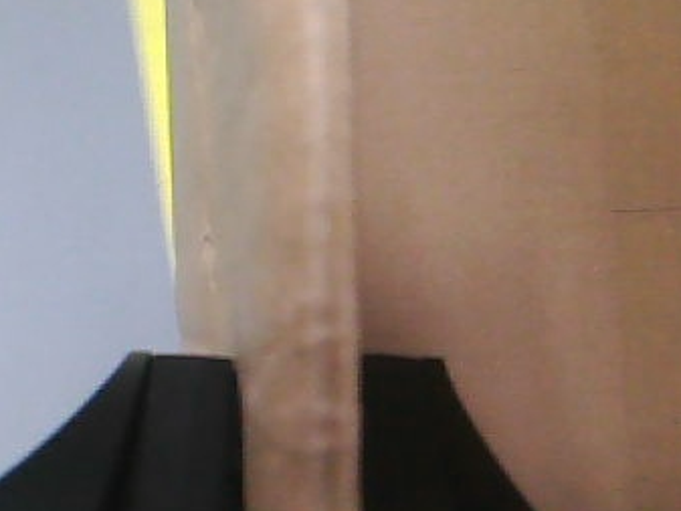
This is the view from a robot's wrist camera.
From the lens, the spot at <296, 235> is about 3.6 inches away.
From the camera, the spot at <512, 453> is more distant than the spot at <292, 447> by 9.7 inches.
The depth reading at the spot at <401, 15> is 12.9 inches.
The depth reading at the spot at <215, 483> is 3.6 inches.
